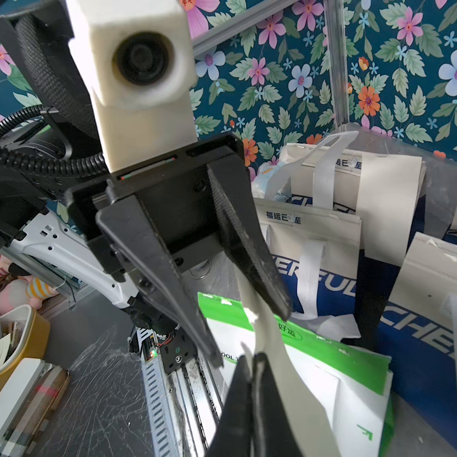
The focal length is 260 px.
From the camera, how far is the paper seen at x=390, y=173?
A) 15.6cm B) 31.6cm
B)
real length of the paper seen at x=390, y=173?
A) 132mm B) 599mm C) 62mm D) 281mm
A)
